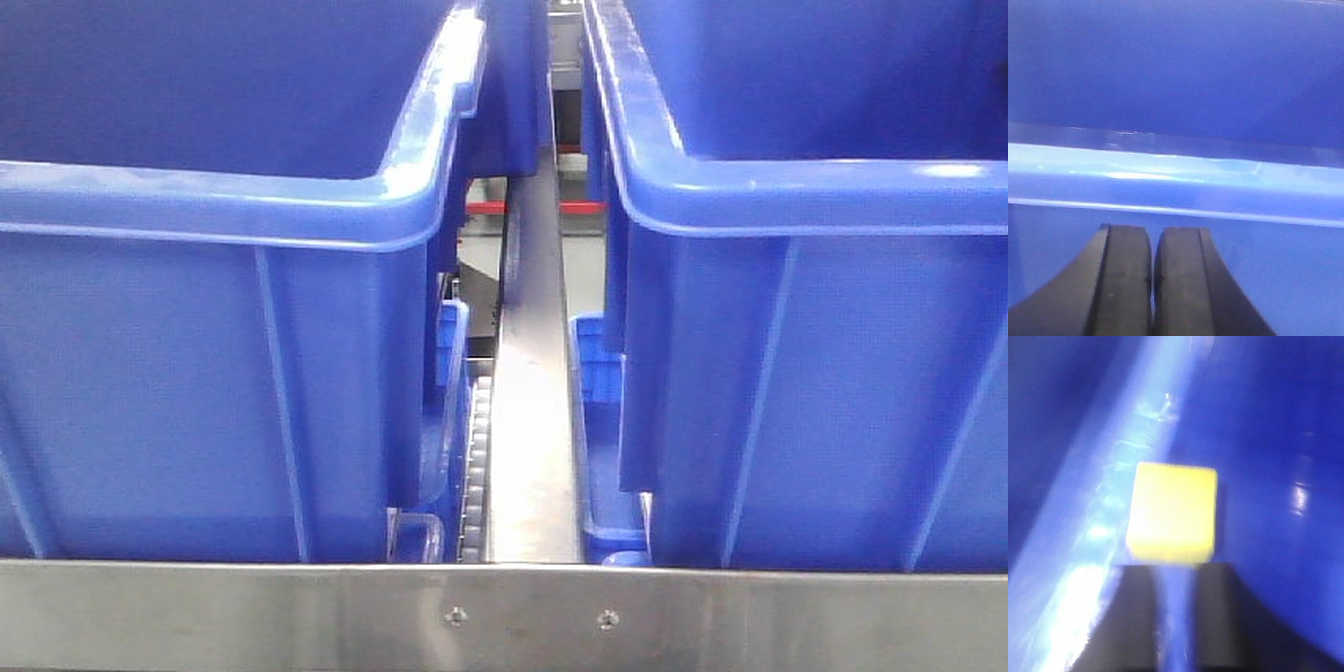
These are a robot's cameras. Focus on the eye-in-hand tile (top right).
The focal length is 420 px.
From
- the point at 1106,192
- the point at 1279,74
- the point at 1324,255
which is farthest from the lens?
the point at 1279,74

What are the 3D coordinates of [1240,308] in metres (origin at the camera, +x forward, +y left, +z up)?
(0.086, -0.013, -0.028)

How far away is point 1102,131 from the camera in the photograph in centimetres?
48.1

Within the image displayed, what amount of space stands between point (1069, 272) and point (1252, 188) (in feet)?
0.182

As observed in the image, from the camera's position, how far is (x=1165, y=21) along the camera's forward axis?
42.4cm

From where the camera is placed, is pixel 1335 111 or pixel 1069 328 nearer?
pixel 1069 328

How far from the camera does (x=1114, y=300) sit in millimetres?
87

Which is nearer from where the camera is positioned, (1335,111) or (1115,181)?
(1115,181)

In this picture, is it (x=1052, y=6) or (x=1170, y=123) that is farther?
(x=1170, y=123)

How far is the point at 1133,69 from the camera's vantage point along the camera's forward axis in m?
0.447

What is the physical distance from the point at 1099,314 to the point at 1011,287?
10.6cm

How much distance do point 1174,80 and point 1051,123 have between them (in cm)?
14.8

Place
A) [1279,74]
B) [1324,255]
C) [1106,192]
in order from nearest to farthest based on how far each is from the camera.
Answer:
1. [1106,192]
2. [1324,255]
3. [1279,74]

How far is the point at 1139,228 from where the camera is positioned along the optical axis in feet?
0.394

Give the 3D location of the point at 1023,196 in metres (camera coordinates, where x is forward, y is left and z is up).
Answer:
(0.123, 0.045, -0.009)

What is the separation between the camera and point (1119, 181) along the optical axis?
114mm

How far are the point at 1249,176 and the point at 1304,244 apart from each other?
5.3 centimetres

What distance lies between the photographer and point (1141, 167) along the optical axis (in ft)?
0.382

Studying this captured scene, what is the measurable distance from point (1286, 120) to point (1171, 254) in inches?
16.28

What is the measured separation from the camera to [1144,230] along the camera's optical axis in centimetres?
12.1

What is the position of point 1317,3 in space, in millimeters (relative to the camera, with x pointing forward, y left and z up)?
(431, -141, 165)

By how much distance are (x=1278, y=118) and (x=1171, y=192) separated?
0.397 metres

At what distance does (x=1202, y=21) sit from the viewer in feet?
1.401
